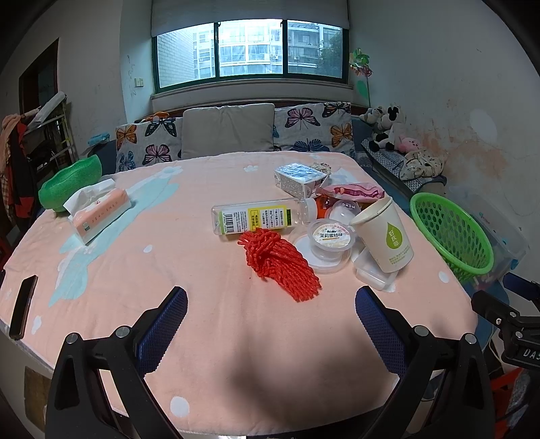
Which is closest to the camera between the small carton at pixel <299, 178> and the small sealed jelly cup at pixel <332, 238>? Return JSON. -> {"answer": "small sealed jelly cup"}
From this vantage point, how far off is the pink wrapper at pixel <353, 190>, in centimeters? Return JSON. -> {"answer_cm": 32.5}
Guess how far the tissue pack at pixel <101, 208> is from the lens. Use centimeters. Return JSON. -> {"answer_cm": 34.1}
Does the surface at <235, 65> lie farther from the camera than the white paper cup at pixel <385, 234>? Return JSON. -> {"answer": true}
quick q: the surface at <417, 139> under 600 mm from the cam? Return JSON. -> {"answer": false}
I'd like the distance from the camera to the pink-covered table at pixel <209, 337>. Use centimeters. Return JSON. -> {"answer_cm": 19.8}
